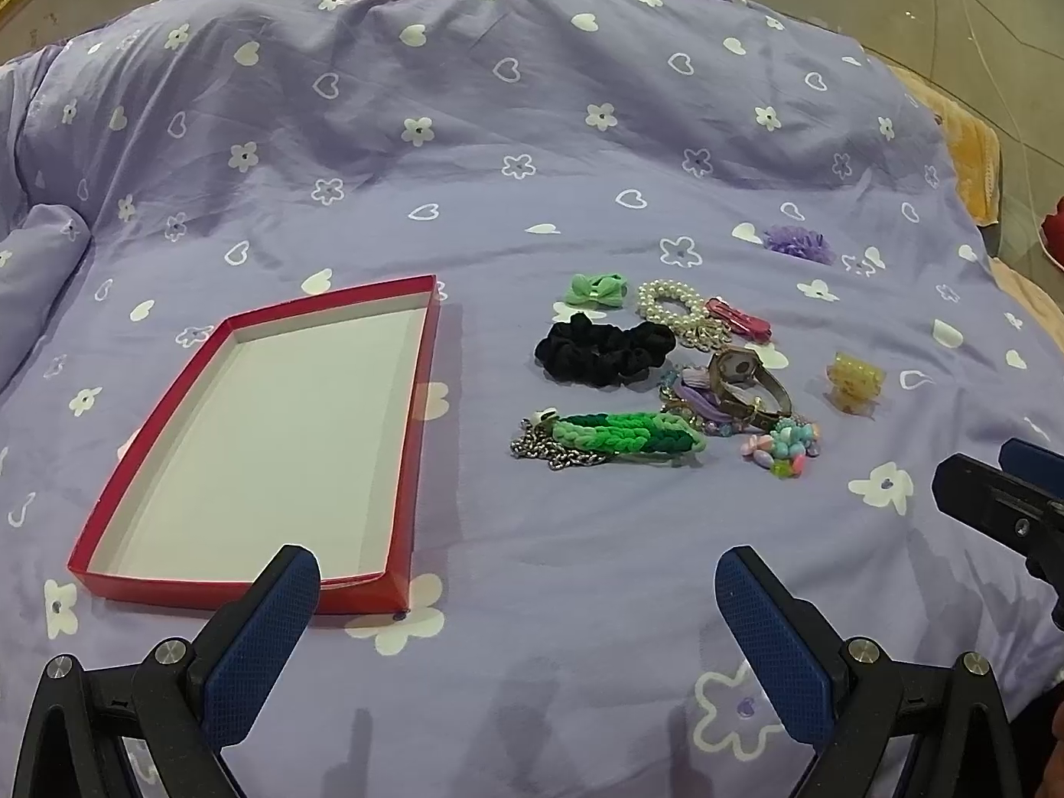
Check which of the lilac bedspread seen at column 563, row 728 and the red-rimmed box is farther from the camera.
The red-rimmed box
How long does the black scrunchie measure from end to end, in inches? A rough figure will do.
3 inches
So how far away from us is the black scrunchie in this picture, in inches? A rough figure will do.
12 inches
